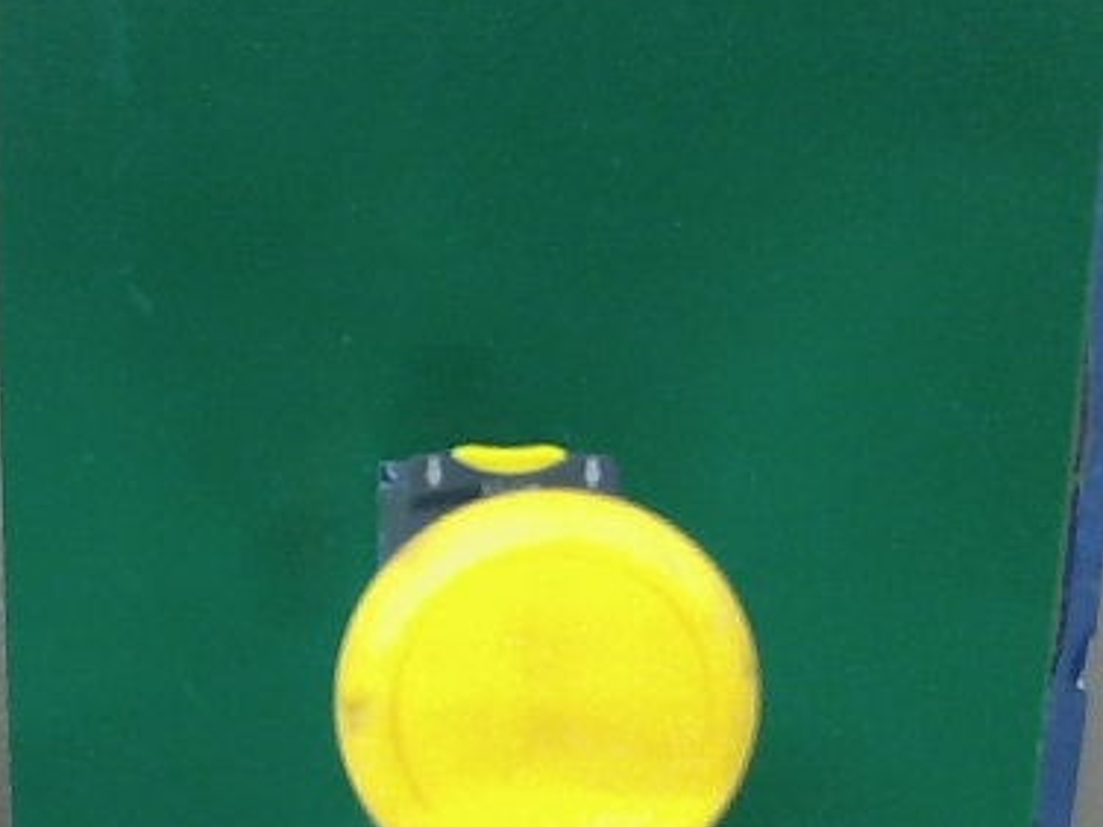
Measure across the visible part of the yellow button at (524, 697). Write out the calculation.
Actual span: about 4.7 cm
Edges: (335, 697), (758, 697)
Apparent span = 758 - 335 = 423 px
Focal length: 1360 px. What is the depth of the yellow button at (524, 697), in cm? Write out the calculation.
Distance from the camera = focal length * actual span / apparent span = 1360 * 4.7 / 423 = 15.1 cm
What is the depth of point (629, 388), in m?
0.189
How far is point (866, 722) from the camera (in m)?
0.197
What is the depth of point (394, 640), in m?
0.150
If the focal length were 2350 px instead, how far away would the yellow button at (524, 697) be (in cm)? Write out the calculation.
Distance from the camera = focal length * actual span / apparent span = 2350 * 4.7 / 423 = 26.1 cm
